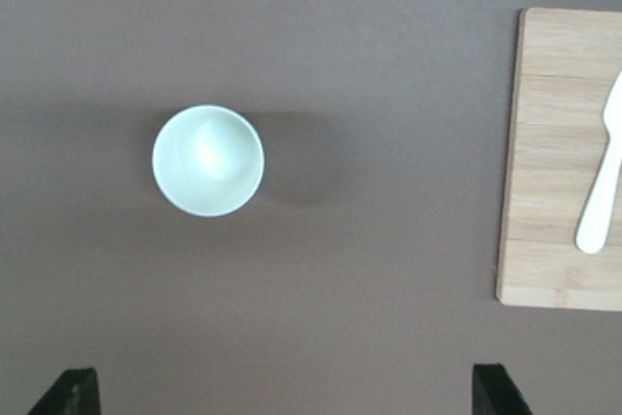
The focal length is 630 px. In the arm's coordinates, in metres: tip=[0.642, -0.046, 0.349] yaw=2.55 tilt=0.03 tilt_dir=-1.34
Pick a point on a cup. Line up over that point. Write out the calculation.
Cup: at (209, 156)
Where the gripper would land: (318, 177)
Gap right in the picture ≈ -0.081 m
Gap up in the picture ≈ 0.023 m
Picture right, in the arm's axes = (cos(yaw), sin(yaw)) = (cos(2.55), sin(2.55)) = (-0.830, 0.558)
Picture up, in the arm's axes = (-sin(yaw), cos(yaw)) = (-0.558, -0.830)
Move = gap right × picture right + gap up × picture up = -0.081 × (-0.830, 0.558) + 0.023 × (-0.558, -0.830) = (0.054, -0.064) m
New position = tip + move = (0.642, -0.046) + (0.054, -0.064) = (0.696, -0.110) m
Distance to move = √(0.054² + (-0.064)²) = 0.084 m
Lined up before moving (within 0.02 m)? 0.084 ≥ 0.02, so no
